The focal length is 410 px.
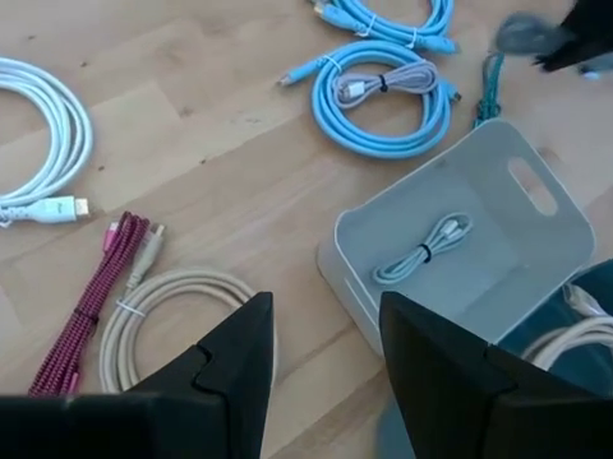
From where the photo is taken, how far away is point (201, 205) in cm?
35.7

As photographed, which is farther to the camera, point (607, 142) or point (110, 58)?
point (607, 142)

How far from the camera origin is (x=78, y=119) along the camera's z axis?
1.119 feet

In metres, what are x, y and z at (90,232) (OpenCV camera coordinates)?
(-0.177, 0.003, 0.329)

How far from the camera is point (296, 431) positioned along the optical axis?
33.0cm

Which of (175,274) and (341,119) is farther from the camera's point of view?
(341,119)

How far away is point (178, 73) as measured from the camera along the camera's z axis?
1.258ft

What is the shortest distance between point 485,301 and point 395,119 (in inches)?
7.81

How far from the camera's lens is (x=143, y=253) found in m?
0.323

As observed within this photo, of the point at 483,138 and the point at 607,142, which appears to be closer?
the point at 483,138

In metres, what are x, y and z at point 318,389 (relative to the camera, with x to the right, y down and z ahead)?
(0.010, 0.133, 0.343)

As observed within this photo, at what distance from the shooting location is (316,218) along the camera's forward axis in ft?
1.248

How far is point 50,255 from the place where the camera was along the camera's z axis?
1.042 feet

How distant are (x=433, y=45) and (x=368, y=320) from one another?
298 millimetres

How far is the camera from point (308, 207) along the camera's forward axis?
15.01 inches

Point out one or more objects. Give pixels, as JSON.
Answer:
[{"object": "beige cable coil", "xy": [162, 324]}]

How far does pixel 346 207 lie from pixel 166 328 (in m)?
0.191

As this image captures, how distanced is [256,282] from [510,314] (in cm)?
20.7
